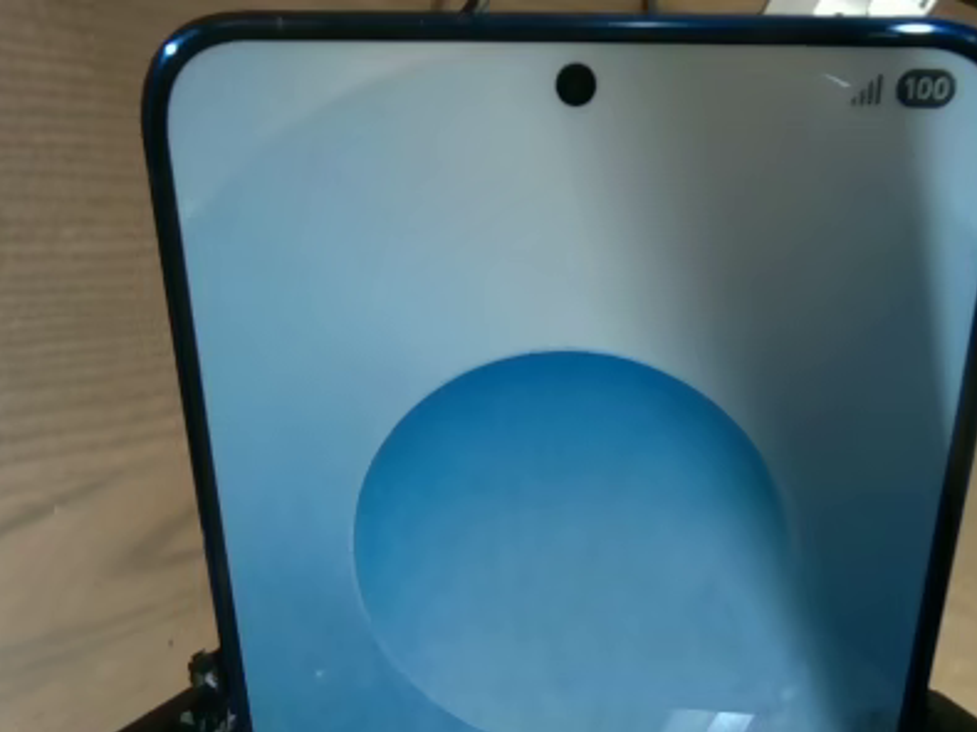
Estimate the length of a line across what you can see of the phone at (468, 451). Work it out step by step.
Real size ≈ 7.0 cm
Opposite edges: (191, 449), (970, 456)
Size in the image = √((970 − 191)² + (456 − 449)²) = 779 px
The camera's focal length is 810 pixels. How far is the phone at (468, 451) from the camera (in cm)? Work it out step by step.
Depth = focal length × real size ÷ size in the image = 810 × 7.0 ÷ 779 = 7.3 cm
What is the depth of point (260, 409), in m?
0.071
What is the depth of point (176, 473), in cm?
27.8
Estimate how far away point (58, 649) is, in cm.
28.9
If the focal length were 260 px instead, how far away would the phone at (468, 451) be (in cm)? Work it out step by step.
Depth = focal length × real size ÷ size in the image = 260 × 7.0 ÷ 779 = 2.3 cm
